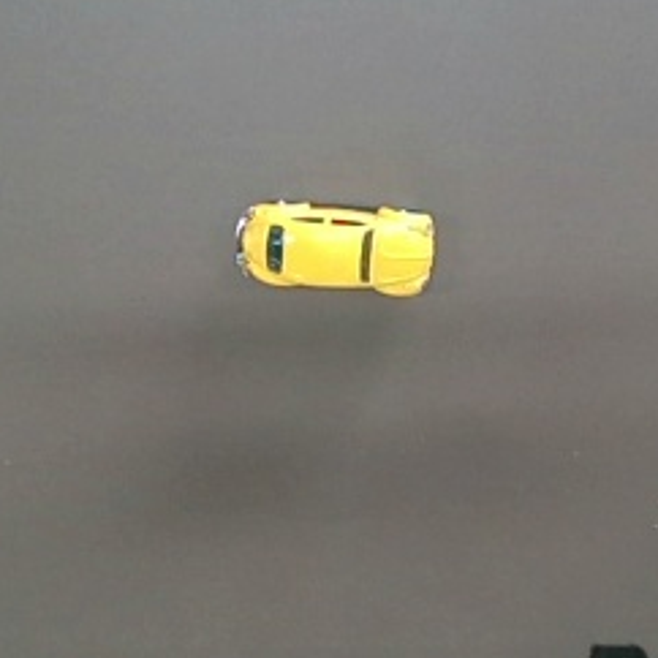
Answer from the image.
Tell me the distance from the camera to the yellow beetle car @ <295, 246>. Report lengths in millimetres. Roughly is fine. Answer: 569 millimetres
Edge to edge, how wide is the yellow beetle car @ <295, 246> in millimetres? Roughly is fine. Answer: 45 millimetres
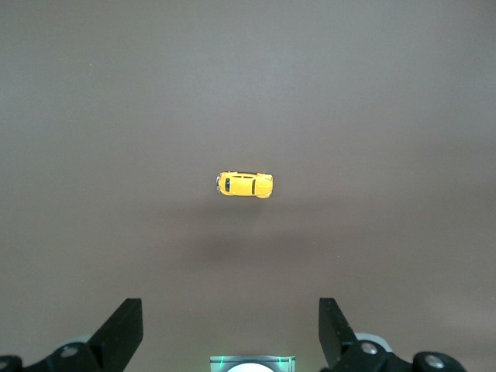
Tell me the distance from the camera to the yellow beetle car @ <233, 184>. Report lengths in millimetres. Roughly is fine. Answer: 569 millimetres
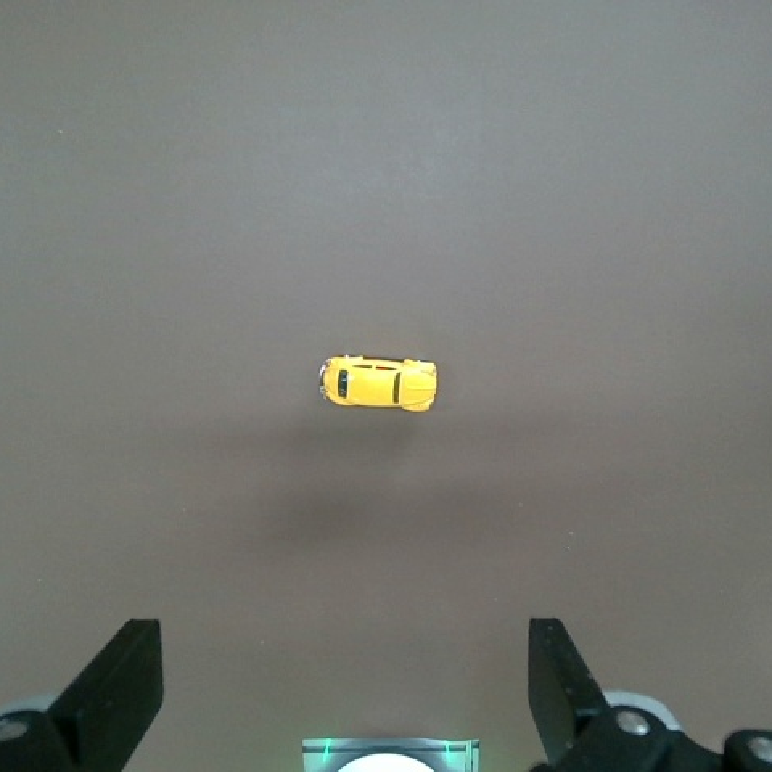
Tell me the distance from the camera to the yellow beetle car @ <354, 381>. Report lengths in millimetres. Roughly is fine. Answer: 569 millimetres
